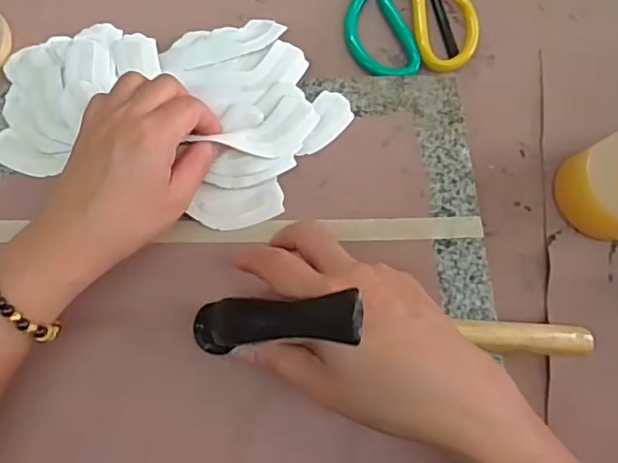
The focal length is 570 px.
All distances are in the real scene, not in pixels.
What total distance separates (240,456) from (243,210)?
0.484 feet

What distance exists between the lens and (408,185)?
0.403m

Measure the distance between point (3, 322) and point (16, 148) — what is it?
0.156 m

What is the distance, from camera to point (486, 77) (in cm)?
45.0

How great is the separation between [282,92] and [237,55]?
45 millimetres

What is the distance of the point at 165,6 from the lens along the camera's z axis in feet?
1.466

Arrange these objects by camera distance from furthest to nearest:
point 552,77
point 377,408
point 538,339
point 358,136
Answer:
1. point 552,77
2. point 358,136
3. point 538,339
4. point 377,408

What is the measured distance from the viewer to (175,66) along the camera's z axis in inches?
15.34

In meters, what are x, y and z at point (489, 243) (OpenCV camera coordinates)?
(0.130, 0.005, 0.427)

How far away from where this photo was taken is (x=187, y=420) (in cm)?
37.1

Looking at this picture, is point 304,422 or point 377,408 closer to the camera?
point 377,408

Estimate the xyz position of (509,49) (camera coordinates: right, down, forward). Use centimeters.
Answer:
(16.2, -15.1, 45.4)

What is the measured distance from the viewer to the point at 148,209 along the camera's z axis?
313mm

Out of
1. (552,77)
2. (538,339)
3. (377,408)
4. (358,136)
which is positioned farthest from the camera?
(552,77)

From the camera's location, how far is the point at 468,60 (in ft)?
1.440

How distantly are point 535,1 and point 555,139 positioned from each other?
127 millimetres

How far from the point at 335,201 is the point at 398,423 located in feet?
0.525

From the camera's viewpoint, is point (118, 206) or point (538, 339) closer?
point (118, 206)

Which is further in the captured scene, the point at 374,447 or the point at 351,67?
the point at 351,67

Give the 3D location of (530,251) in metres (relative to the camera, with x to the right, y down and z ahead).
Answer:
(0.156, 0.010, 0.422)

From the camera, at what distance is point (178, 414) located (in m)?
0.372

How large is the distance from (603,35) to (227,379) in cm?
39.7

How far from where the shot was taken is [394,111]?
41.1 centimetres
